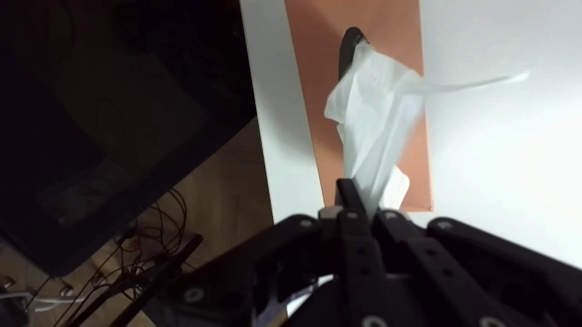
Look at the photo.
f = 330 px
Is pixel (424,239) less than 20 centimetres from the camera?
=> yes
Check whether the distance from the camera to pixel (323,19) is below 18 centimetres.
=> no
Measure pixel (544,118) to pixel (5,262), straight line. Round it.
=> 273 centimetres
